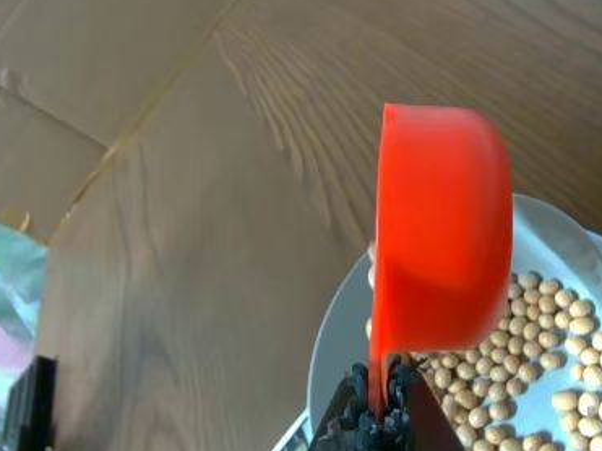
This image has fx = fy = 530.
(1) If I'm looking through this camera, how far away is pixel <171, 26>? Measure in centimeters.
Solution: 84.5 centimeters
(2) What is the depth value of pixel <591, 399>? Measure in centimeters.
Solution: 16.1 centimeters
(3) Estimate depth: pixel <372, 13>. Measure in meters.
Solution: 0.500 meters
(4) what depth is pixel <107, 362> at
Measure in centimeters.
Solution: 55.7 centimeters
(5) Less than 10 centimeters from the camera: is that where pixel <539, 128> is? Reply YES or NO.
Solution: NO
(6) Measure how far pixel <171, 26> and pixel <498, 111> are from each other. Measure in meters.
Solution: 0.662 meters
